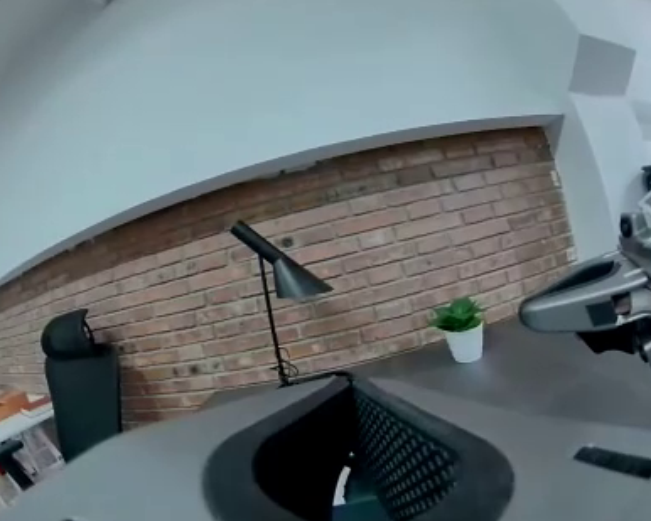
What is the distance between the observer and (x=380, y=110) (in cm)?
67.7

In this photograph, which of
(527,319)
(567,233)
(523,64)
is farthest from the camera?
(567,233)

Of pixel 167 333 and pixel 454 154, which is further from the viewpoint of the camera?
pixel 167 333

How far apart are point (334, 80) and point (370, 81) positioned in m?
0.110

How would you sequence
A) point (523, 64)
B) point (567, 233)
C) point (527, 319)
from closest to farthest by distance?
1. point (527, 319)
2. point (523, 64)
3. point (567, 233)

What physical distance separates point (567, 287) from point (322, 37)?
967 mm

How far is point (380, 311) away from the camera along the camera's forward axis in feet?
2.669

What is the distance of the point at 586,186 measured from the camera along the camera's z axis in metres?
0.627

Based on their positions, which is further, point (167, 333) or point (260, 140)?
point (167, 333)

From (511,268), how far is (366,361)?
0.615m

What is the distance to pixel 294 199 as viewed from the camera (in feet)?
2.760

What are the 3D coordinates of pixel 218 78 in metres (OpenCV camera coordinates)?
(-0.374, -0.605, 0.723)

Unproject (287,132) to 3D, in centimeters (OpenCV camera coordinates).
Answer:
(-11.7, -37.6, 70.1)

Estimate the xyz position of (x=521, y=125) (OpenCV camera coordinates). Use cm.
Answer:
(71.6, -50.4, 70.6)

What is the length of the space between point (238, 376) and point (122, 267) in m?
0.640

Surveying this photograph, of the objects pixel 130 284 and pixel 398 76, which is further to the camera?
pixel 130 284

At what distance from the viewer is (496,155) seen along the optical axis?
77.7cm

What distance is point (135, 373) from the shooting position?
90.5 cm

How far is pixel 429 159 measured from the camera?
0.801 metres

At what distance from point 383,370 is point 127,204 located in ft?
3.245

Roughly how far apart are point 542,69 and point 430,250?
2.830ft

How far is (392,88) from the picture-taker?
67.3 centimetres

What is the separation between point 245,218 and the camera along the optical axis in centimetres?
85.6
